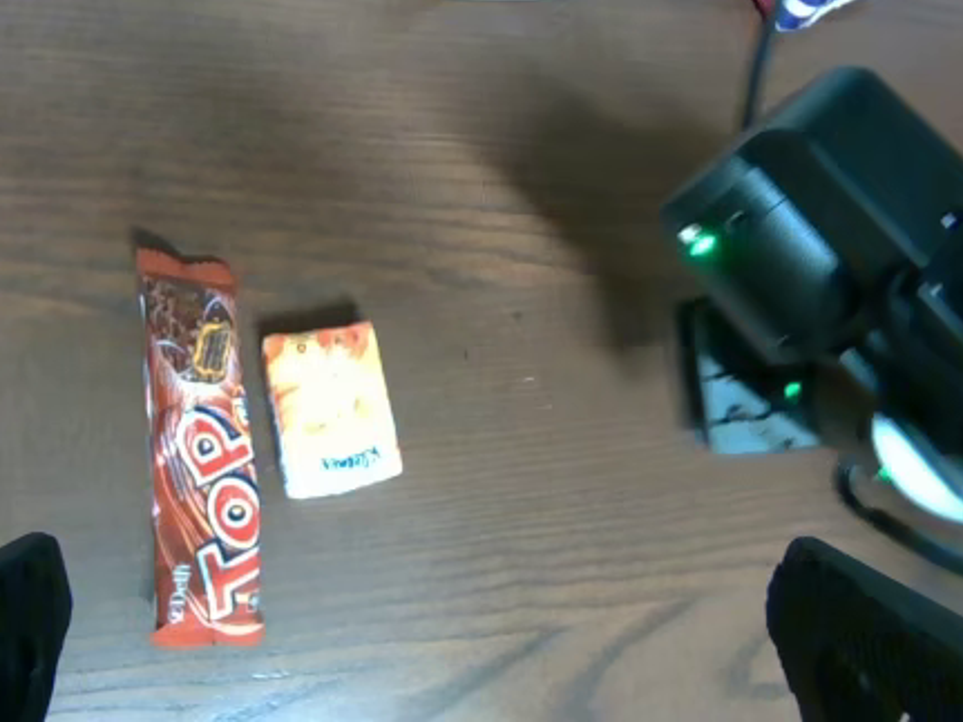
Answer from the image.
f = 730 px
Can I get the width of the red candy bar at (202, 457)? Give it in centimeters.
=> Approximately 4.4 cm.
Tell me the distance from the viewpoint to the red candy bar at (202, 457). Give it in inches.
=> Its depth is about 12.6 in.
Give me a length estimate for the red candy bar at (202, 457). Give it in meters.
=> Maybe 0.173 m.
